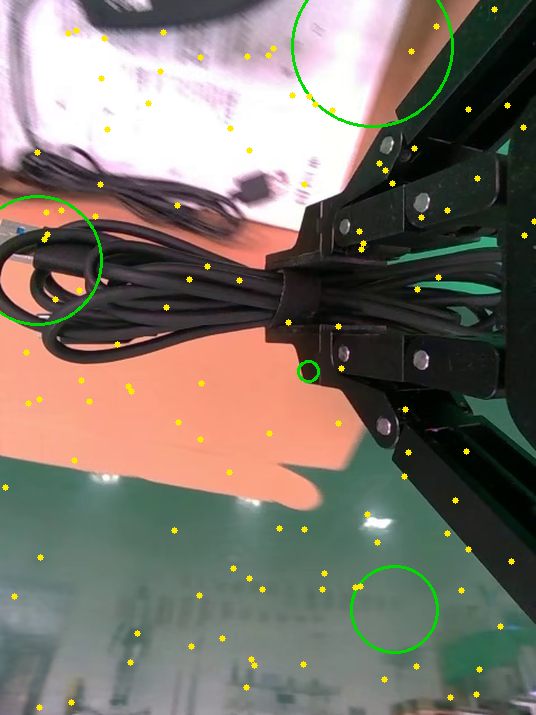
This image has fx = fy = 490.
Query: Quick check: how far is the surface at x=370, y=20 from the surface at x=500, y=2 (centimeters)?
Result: My estimate is 17 cm.
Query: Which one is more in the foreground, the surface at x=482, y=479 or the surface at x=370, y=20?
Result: The surface at x=482, y=479 is the nearer one.
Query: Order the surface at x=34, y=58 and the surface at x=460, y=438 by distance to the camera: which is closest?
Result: The surface at x=460, y=438 is in front.
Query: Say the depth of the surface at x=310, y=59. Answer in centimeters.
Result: Somewhere near 23 cm.
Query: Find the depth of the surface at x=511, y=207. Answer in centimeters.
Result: I'd say 7 cm.
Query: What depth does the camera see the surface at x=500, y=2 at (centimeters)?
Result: 8 cm or so.
